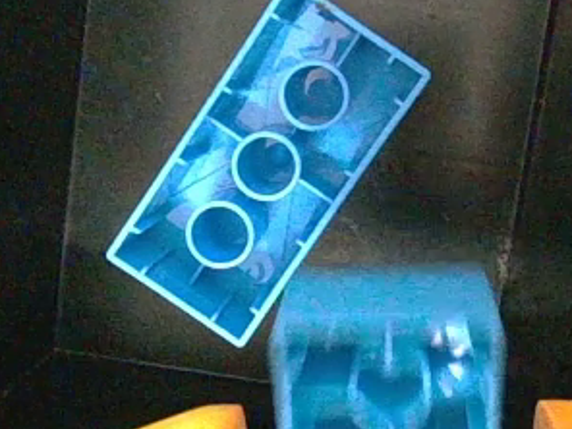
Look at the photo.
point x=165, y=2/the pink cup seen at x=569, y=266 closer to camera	not found
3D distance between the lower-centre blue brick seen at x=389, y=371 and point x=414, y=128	5.6 cm
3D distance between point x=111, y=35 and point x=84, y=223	4.2 cm
